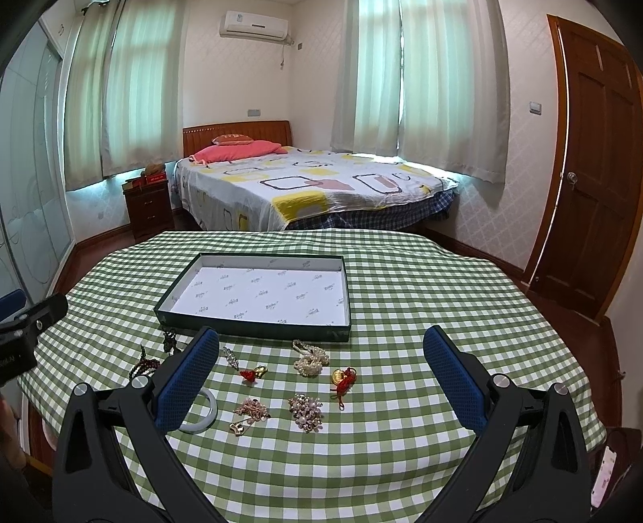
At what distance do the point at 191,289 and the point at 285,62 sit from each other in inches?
129.58

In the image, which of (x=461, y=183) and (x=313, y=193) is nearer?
(x=313, y=193)

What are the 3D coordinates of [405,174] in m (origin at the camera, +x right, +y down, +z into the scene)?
(0.541, -0.551, 1.478)

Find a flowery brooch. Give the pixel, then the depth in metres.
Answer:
[306,410], 0.252 metres

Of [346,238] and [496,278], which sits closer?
[496,278]

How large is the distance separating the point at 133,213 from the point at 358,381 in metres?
2.391

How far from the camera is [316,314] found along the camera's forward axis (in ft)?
1.365

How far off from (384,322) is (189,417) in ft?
1.087

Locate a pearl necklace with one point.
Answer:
[309, 357]

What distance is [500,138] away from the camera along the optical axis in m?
1.167

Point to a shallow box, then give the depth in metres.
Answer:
[257, 325], 0.347 metres

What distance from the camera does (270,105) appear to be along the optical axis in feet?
8.629

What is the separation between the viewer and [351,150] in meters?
2.162

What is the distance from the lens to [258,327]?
349 mm

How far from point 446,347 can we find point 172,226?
2.545m

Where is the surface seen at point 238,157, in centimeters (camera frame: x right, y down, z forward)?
(-77.4, -94.6, 207.3)

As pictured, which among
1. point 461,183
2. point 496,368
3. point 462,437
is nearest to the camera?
point 462,437

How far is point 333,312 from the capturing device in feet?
1.382

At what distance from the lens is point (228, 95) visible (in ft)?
7.377

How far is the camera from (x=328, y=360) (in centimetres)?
33.1
